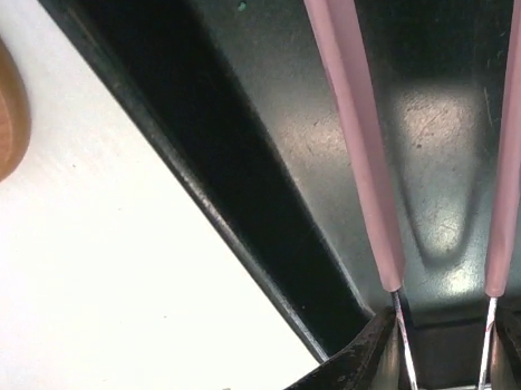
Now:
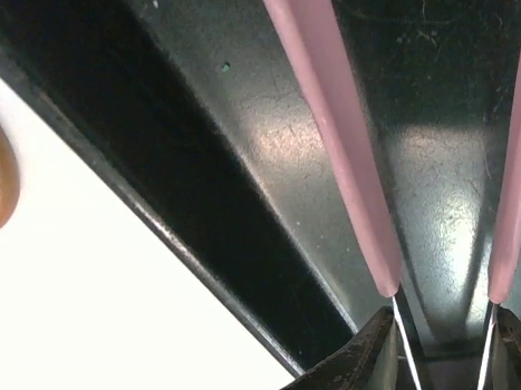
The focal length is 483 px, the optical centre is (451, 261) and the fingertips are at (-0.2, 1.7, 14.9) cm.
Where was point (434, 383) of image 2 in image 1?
[429, 353]
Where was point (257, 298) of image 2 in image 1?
[273, 259]
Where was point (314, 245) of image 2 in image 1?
[319, 200]
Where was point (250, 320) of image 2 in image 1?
[269, 284]
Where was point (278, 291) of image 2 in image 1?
[291, 254]
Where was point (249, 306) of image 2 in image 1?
[267, 269]
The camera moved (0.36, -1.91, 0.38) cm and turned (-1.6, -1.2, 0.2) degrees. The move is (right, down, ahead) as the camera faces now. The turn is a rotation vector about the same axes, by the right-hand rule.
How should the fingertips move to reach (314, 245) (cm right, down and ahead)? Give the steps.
Match in image 1: (319, 200)
Lens distortion: small
Without the rotation = (319, 200) rotated by (1.6, 1.2, -0.2) degrees = (329, 187)
Disparity in y = 187 − 245 = -58 px
Pixels from centre = 187 − 261 = -74 px
Depth = (focal length × move down − pixels from centre × move ahead) ÷ disparity = (483 × (-1.91) − (-74) × 0.38) ÷ (-58) = (-922.53 − (-28.12)) ÷ (-58) = -894.41 ÷ (-58) = 15.4 cm
Right of the camera = (x − centre x) × depth ÷ focal length = (314 − 451) × 15.4 ÷ 483 = -4.4 cm
Down from the camera = (y − centre y) × depth ÷ focal length = (245 − 261) × 15.4 ÷ 483 = -0.5 cm
From the fingertips = (right, down, depth) − fingertips = (-4.4, -0.5, 15.4) − (-0.2, 1.7, 14.9) = (-4.2, -2.2, 0.5) cm
Would closing now pinch that exact spot? no
